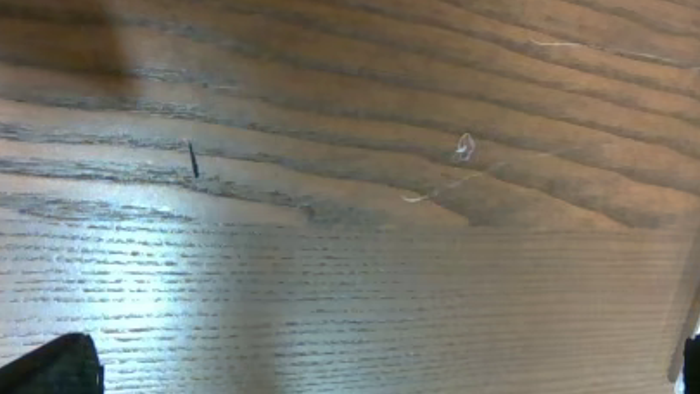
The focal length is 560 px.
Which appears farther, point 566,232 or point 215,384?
point 566,232

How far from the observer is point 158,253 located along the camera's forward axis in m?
0.177

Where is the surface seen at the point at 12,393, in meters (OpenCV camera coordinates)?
(-0.042, 0.025, 0.078)

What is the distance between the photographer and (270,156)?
0.176 meters

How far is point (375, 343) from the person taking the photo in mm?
214

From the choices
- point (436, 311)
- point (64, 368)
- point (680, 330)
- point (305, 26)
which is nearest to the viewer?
point (64, 368)

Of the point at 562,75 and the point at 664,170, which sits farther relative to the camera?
the point at 664,170

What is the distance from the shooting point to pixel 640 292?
0.251m

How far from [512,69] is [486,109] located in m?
0.017

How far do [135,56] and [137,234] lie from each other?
0.052 m

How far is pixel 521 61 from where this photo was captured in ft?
0.621

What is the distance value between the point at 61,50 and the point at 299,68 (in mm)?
62

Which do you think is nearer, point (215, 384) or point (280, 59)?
point (280, 59)

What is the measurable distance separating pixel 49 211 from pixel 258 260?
0.197 feet

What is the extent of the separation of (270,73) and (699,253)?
0.722 feet

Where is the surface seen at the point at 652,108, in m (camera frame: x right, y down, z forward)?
(0.123, -0.036, 0.214)

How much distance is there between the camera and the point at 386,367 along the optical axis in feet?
0.721

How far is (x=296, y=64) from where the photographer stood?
168 millimetres

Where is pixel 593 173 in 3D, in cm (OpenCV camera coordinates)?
(9.8, -0.9, 21.7)

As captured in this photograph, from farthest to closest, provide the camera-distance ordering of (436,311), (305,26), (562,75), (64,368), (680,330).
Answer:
(680,330), (436,311), (562,75), (305,26), (64,368)

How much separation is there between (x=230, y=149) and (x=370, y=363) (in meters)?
0.099

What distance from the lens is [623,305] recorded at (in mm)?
250

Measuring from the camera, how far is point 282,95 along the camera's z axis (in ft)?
0.558
